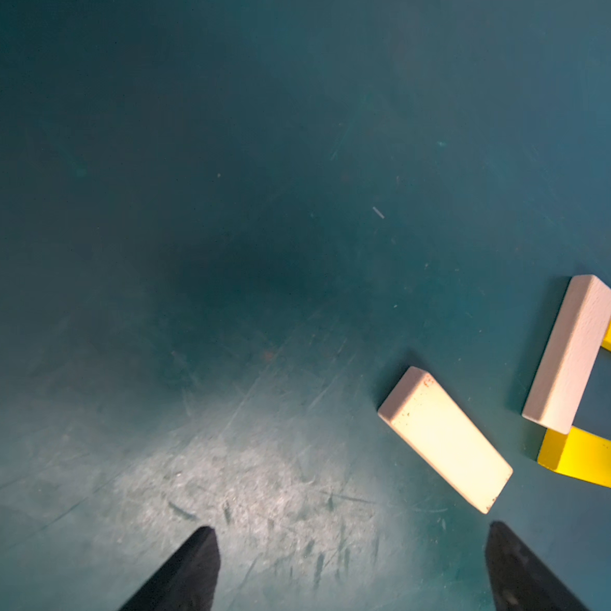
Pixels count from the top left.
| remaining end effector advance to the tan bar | 10.5 centimeters |
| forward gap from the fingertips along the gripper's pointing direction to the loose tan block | 6.4 centimeters |
